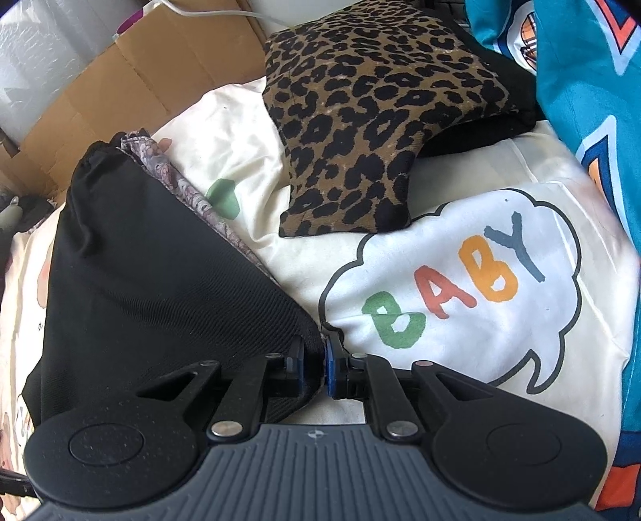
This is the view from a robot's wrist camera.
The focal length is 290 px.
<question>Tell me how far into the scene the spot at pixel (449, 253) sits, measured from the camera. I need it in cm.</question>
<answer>~17.2 cm.</answer>
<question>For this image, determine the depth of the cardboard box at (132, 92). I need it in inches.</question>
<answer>~16.4 in.</answer>
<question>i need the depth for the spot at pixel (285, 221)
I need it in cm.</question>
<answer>~20.6 cm.</answer>
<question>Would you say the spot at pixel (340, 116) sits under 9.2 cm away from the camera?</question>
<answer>No.</answer>
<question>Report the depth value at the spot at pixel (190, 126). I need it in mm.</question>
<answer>~380 mm.</answer>
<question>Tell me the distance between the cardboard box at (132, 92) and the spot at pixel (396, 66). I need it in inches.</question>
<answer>~20.1 in.</answer>
